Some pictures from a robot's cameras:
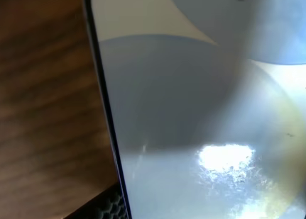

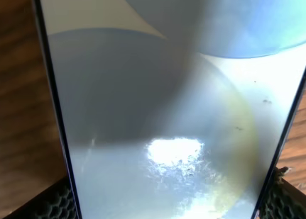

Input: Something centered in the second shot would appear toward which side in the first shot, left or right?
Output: Right
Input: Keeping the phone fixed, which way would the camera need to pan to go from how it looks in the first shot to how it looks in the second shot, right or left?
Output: Right
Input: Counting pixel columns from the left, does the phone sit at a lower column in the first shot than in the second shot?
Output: No
